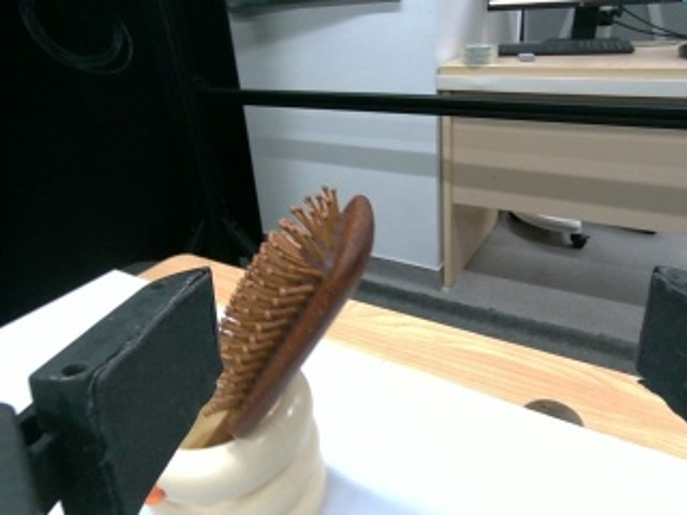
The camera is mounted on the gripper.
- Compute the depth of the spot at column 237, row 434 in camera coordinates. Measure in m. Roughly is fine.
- 0.2 m.
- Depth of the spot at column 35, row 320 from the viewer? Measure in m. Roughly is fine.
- Looks like 0.5 m.
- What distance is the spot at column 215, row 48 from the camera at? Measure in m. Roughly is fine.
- About 1.4 m from the camera.
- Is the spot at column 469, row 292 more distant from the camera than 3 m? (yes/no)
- No.
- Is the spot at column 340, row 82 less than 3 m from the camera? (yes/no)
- Yes.
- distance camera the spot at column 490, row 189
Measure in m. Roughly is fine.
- Close to 1.4 m.
